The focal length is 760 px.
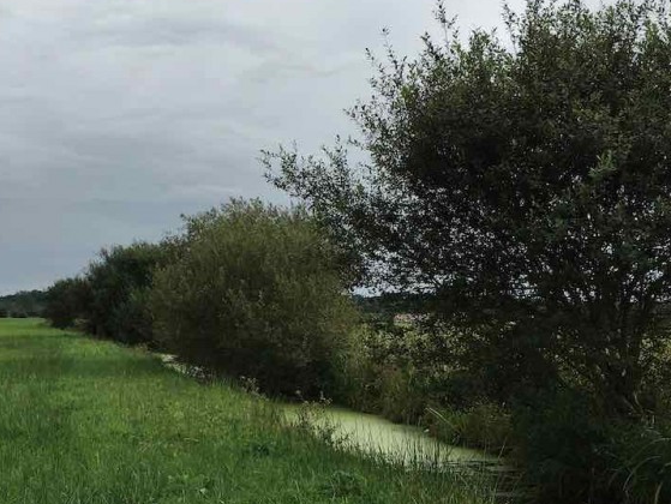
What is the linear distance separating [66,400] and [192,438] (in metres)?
5.21

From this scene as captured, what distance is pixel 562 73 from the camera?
939 centimetres

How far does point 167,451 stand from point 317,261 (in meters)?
11.0

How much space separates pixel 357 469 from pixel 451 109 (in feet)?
14.8

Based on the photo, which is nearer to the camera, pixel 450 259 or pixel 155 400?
pixel 450 259

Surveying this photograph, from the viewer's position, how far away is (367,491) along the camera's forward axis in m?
6.90

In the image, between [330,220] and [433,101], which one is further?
[330,220]

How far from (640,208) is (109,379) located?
13.4 m

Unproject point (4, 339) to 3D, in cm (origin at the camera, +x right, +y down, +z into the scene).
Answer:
(-2156, 563, 4791)

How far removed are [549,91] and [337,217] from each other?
3618 mm

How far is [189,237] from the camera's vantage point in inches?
1055

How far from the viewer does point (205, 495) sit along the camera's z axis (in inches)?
258

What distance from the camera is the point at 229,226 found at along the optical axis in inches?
848

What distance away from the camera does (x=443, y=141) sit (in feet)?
32.3

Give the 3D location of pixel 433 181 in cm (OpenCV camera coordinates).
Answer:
(128, -90, 1032)

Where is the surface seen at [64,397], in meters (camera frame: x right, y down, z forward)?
(-5.22, 2.80, 14.18)

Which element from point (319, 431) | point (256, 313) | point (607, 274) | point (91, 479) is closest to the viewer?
point (91, 479)

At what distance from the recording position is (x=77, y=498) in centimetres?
619

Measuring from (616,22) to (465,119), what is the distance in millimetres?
2235

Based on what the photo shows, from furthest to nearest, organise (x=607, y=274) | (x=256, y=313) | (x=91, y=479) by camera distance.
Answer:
(x=256, y=313) → (x=607, y=274) → (x=91, y=479)

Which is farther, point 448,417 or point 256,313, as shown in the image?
point 256,313

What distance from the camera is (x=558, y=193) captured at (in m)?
9.24

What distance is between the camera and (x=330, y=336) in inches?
737
